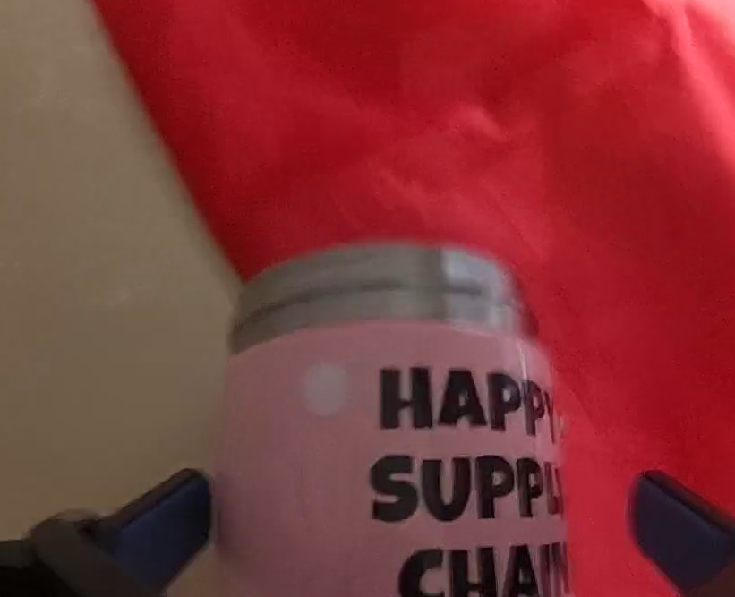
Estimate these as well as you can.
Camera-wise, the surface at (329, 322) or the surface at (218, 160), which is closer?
surface at (329, 322)
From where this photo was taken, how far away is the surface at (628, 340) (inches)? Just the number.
7.4
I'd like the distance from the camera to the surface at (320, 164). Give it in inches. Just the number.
7.9
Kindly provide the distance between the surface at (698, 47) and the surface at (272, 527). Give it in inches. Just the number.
8.3
